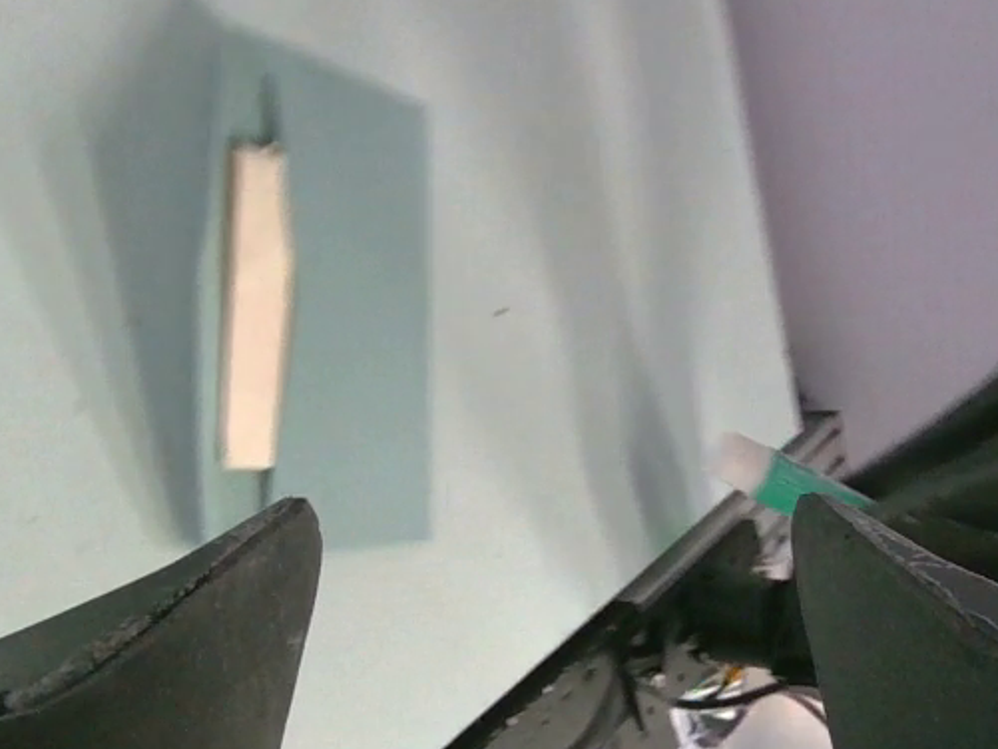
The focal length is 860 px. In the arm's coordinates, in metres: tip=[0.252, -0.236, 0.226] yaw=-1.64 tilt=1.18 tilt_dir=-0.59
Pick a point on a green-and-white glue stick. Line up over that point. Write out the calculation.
Green-and-white glue stick: at (748, 463)
Going straight down, the gripper lands at: (46, 497)
Error right in the picture ≈ 0.158 m
Error up in the picture ≈ 0.010 m
Picture right, in the arm's axes = (cos(yaw), sin(yaw)) = (cos(-1.64), sin(-1.64)) = (-0.069, -0.998)
Picture up, in the arm's axes = (-sin(yaw), cos(yaw)) = (0.998, -0.069)
Move = error right * picture right + error up * picture up = 0.158 * (-0.069, -0.998) + 0.010 * (0.998, -0.069) = (-0.001, -0.158) m
Goal = tip + move = (0.252, -0.236) + (-0.001, -0.158) = (0.251, -0.394) m
Distance to move = sqrt((-0.001)^2 + (-0.158)^2) = 0.158 m
Lined up before the move (within 0.02 m)? 0.158 >= 0.02, so no
